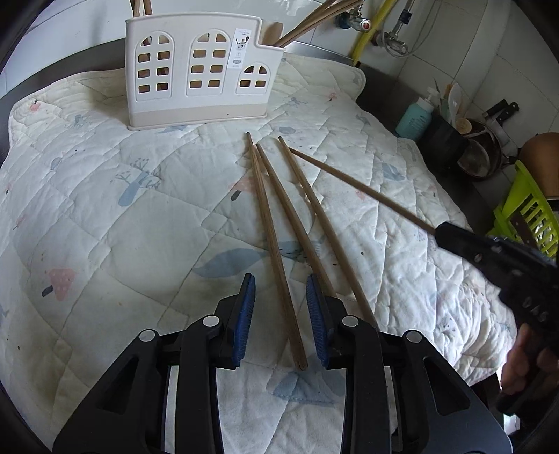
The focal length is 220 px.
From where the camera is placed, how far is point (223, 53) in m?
0.17

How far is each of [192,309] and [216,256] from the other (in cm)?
4.0

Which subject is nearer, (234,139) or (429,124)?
(234,139)

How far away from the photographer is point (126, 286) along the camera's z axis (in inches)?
4.24

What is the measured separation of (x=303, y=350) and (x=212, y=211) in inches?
4.68

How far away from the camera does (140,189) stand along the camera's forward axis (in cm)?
15.2

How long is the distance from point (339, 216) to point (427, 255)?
0.383 ft

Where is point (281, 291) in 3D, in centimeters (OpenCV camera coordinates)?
(0.0, 4.3, 13.6)

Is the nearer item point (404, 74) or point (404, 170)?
point (404, 170)

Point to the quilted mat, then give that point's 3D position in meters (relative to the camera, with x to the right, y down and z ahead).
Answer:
[104, 210], at (-0.144, -0.013, 0.131)

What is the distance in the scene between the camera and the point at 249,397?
0.301 ft

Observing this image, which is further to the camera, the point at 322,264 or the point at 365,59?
the point at 365,59

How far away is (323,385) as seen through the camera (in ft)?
0.34

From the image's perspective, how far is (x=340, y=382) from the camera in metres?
0.11

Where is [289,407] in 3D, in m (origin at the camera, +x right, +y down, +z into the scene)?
(0.004, 0.106, 0.093)

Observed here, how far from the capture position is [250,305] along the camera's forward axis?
102 mm

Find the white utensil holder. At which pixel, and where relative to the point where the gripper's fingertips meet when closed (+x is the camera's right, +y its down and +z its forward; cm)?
(195, 69), offset (-9.4, -20.5, 4.5)

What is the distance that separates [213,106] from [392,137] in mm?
342

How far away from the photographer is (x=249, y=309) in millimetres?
100
